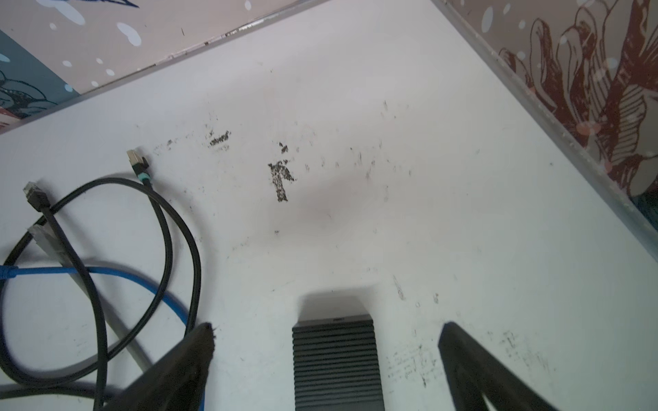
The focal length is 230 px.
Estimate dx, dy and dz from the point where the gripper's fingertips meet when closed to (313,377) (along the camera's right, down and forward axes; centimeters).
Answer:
(-1.0, 7.3, 7.9)

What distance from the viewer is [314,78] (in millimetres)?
296

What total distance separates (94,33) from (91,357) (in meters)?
0.360

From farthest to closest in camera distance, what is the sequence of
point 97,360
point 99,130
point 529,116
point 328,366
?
point 99,130, point 529,116, point 97,360, point 328,366

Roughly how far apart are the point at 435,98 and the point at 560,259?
196mm

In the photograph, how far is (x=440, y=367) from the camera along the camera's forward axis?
19.3cm

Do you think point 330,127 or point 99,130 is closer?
point 330,127

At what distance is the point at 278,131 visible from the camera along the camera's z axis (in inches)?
10.82

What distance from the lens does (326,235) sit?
233 mm

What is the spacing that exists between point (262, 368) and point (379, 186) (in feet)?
0.634

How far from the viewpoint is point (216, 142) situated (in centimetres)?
27.5

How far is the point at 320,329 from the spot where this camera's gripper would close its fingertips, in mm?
100

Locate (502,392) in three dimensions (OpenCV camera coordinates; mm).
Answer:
(48, 49, 63)

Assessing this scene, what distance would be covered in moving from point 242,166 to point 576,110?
16.01 inches

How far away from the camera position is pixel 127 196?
26.1 cm

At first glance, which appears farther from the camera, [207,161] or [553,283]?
[207,161]

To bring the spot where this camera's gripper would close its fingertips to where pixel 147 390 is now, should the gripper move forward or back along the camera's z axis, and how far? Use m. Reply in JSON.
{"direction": "back", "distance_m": 0.032}

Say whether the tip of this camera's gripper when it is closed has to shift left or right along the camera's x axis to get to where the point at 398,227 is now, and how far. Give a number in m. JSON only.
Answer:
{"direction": "right", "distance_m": 0.071}

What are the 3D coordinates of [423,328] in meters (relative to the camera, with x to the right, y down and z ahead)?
(0.084, 0.104, 0.202)

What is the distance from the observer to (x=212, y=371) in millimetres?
202

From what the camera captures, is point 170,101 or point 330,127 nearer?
point 330,127

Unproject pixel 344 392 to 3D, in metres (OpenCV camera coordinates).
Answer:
(0.012, 0.132, 0.171)

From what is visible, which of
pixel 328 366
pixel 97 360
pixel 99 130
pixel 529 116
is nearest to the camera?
pixel 328 366

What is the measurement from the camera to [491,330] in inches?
7.79

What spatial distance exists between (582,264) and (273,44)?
415mm

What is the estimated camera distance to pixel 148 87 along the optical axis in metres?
0.311

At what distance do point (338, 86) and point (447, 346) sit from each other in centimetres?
27.7
